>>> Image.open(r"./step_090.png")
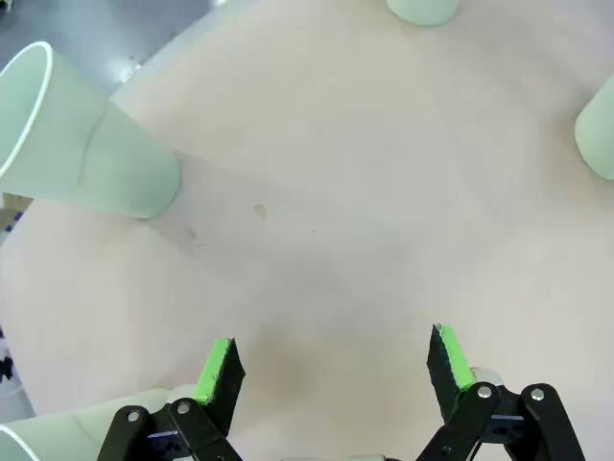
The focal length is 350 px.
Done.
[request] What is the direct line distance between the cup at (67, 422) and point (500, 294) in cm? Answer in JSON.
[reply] {"answer_cm": 29.1}
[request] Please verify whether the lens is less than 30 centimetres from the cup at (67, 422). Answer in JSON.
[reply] {"answer": true}
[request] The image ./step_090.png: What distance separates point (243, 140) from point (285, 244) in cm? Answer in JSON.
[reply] {"answer_cm": 9.3}
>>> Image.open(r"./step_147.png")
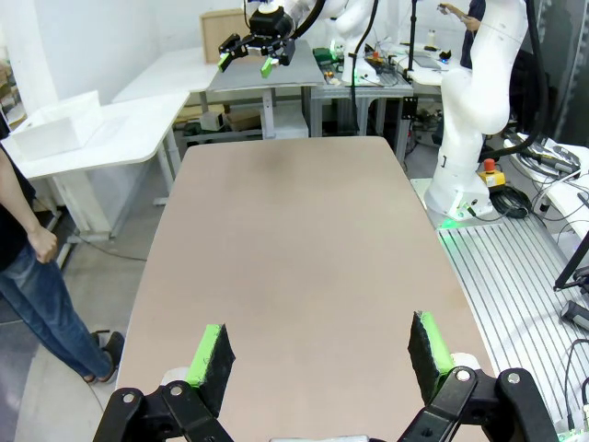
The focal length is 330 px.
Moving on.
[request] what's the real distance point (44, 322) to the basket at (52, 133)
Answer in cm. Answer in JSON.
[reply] {"answer_cm": 73.8}
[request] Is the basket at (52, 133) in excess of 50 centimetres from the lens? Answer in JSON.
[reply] {"answer": true}
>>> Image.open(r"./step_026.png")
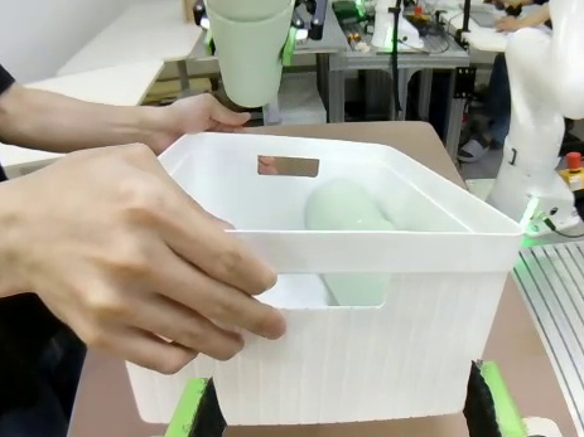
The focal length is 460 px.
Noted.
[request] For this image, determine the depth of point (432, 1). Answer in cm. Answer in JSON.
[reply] {"answer_cm": 241.1}
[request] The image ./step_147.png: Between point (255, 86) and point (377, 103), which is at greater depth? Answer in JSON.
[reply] {"answer": "point (377, 103)"}
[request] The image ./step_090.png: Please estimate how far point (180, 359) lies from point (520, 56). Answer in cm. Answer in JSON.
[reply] {"answer_cm": 39.1}
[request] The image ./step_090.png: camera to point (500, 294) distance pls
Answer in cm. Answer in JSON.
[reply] {"answer_cm": 22.0}
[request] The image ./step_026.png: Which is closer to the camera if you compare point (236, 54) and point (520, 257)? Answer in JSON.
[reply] {"answer": "point (236, 54)"}
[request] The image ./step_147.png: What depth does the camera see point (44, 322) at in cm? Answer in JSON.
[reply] {"answer_cm": 101.2}
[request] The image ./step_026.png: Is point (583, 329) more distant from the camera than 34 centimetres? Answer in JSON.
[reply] {"answer": true}
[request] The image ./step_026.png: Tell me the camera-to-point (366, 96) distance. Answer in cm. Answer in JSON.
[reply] {"answer_cm": 259.4}
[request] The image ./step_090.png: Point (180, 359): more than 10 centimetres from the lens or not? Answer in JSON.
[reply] {"answer": true}
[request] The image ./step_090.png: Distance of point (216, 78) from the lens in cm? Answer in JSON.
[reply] {"answer_cm": 28.9}
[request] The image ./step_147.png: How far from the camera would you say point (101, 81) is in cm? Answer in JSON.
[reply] {"answer_cm": 181.5}
